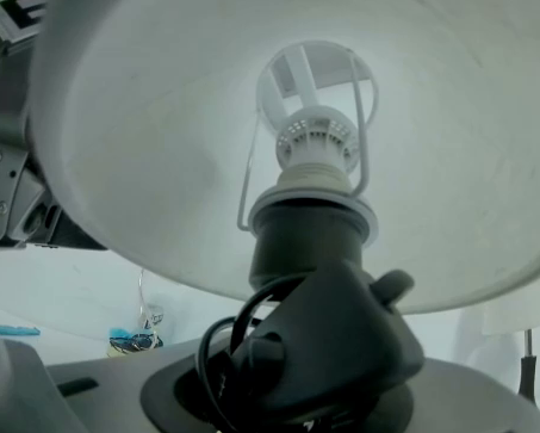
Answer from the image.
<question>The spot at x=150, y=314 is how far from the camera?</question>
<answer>48.1 cm from the camera.</answer>
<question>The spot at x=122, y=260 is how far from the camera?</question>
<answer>48.3 cm from the camera.</answer>
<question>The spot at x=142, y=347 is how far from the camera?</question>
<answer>35.4 cm from the camera.</answer>
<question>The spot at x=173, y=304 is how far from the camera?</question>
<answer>59.1 cm from the camera.</answer>
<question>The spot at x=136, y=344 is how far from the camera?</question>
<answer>35.9 cm from the camera.</answer>
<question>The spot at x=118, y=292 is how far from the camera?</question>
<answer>44.5 cm from the camera.</answer>
